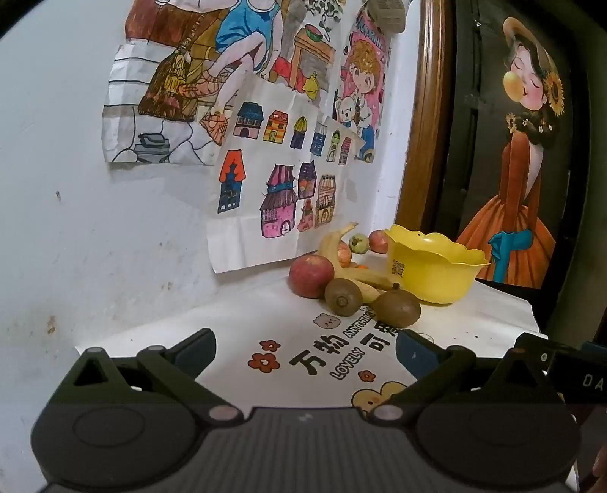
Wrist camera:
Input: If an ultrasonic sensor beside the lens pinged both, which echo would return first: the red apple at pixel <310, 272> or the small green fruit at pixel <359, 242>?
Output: The red apple
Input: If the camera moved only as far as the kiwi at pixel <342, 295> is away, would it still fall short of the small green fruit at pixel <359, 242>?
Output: Yes
